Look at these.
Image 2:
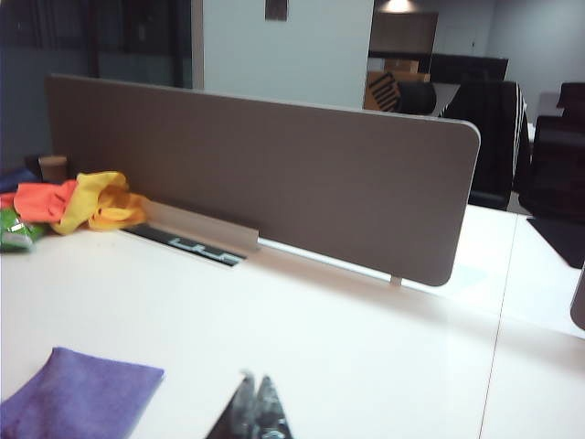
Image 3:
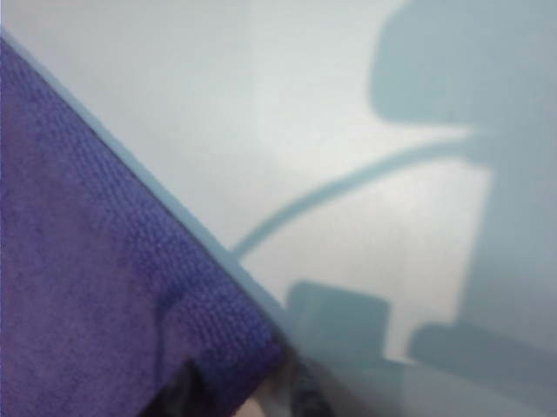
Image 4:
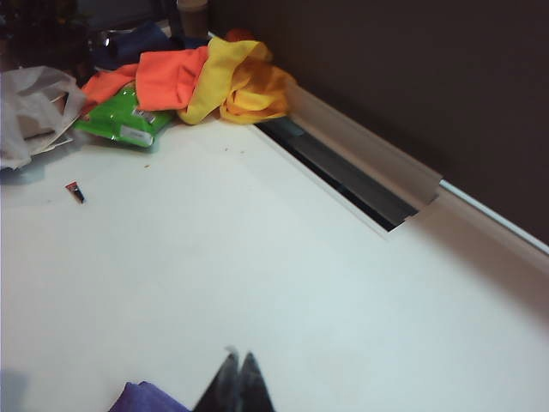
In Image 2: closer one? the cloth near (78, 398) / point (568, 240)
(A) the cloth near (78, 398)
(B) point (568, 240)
A
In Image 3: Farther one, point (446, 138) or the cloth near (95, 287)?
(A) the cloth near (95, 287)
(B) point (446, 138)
A
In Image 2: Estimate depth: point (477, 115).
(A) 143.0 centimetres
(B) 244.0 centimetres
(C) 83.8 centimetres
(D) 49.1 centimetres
B
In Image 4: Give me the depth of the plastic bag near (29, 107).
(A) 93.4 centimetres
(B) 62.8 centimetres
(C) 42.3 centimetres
B
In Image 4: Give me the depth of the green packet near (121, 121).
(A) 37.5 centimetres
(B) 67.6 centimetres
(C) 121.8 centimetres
B
